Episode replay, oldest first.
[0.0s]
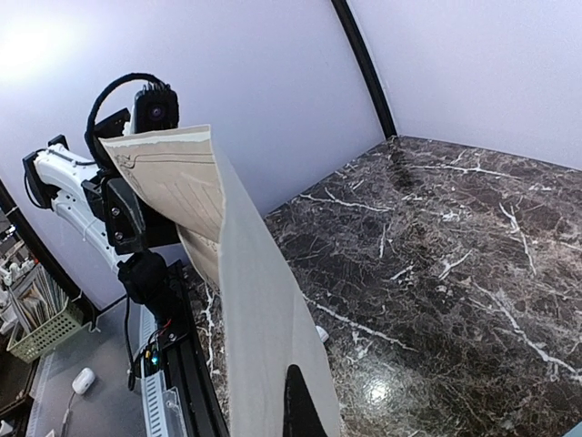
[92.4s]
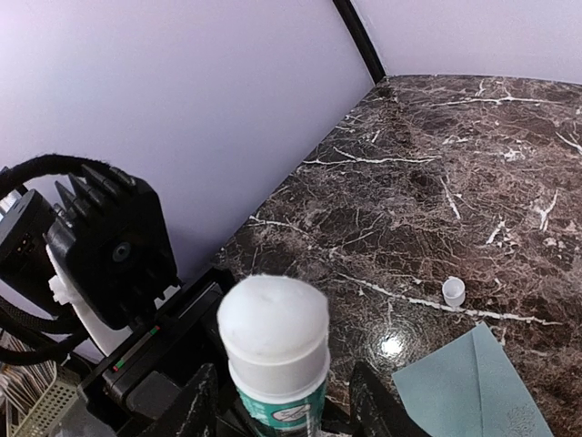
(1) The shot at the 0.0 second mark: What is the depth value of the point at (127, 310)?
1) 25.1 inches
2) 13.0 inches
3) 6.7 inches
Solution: 1
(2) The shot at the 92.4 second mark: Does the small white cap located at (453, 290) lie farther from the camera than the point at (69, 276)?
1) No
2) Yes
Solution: 2
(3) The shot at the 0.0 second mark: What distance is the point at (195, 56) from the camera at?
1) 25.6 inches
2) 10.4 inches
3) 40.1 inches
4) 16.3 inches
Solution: 1
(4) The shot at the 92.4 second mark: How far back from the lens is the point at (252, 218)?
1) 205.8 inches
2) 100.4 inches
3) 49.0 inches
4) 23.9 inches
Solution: 4
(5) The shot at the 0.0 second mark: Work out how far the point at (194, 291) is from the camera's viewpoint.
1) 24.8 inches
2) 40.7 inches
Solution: 1
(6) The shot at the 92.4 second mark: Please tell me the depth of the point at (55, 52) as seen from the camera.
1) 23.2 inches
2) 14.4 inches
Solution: 2
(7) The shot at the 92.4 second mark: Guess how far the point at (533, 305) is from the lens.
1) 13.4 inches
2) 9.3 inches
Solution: 2
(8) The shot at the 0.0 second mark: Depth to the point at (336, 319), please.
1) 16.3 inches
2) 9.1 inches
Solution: 1
